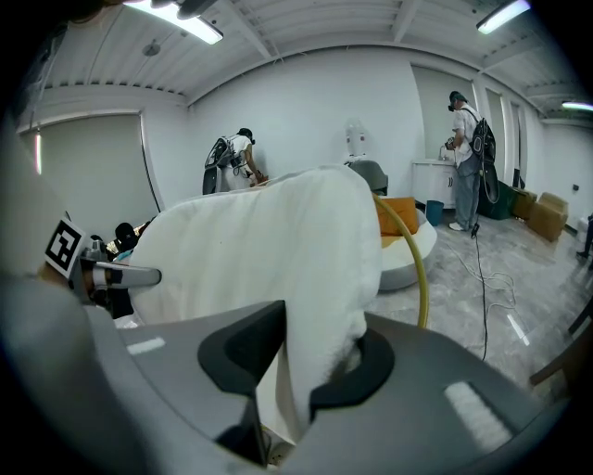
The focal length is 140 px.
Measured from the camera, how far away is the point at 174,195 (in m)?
2.01

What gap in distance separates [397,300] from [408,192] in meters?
1.94

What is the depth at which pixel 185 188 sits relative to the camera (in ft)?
7.23

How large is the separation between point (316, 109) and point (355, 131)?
0.70 m

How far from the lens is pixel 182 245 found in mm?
171

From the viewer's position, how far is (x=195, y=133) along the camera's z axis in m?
2.15

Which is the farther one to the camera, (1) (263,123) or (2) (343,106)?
(1) (263,123)

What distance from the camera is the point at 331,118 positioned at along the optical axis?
5.534ft

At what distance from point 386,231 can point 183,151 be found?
348.6cm

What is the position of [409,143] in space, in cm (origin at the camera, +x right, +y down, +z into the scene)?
(161.5, -134.2, 155.4)

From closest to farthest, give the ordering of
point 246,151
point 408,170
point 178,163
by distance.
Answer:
point 246,151
point 408,170
point 178,163

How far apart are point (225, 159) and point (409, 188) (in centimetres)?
260.8

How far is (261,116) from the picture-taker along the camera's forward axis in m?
1.86

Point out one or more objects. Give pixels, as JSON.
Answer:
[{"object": "cushion", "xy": [249, 250]}]

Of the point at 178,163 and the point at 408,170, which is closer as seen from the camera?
the point at 408,170

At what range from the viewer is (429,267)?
28.67 inches

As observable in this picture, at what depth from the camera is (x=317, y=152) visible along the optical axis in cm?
196.3

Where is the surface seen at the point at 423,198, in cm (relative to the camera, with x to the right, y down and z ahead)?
(173.1, -49.9, 155.7)
